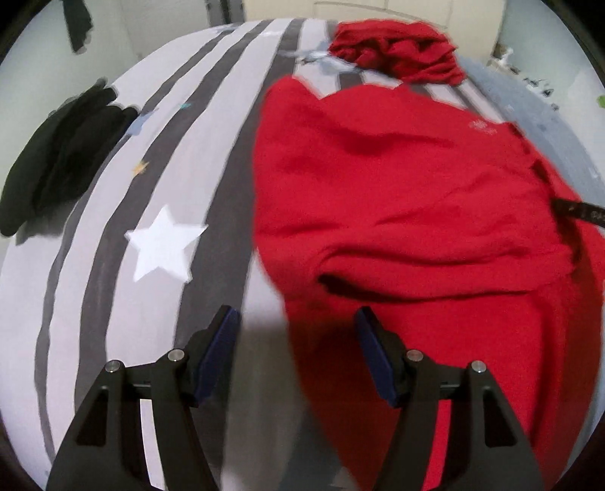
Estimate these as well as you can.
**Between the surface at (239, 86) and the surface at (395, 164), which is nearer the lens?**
the surface at (395, 164)

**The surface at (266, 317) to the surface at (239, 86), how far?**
27.7 centimeters

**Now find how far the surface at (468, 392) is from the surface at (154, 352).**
15.9 centimeters

